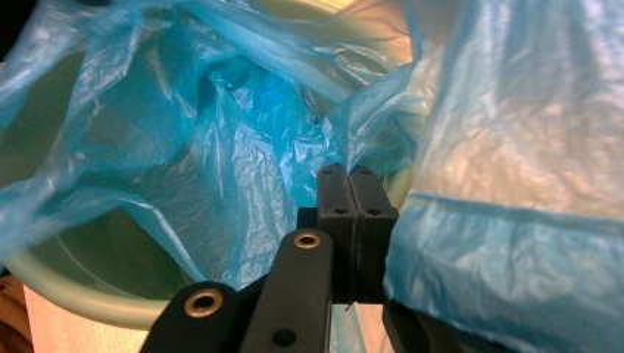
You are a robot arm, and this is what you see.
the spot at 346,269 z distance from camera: 8.2 cm
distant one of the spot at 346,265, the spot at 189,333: the spot at 346,265
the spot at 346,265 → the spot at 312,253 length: 1.6 cm
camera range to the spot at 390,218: 7.8 cm
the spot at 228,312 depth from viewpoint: 5.3 cm
